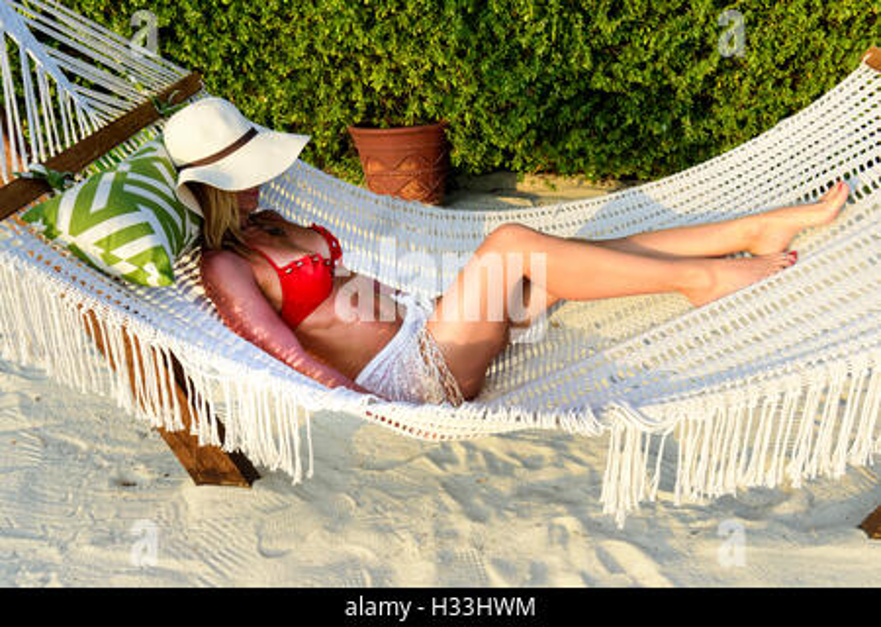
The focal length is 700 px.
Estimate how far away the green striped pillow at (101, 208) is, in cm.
136.9
